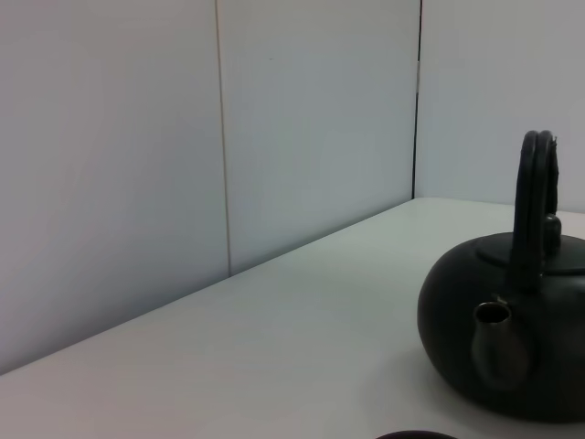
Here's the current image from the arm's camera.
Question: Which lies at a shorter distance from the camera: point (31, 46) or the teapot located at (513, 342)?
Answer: the teapot located at (513, 342)

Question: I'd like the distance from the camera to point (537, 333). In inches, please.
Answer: 10.9 in

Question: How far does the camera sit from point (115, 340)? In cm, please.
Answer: 43.1 cm

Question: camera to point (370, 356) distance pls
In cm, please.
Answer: 39.3 cm

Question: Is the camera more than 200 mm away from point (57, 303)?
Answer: yes

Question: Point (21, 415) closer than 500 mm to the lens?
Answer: yes

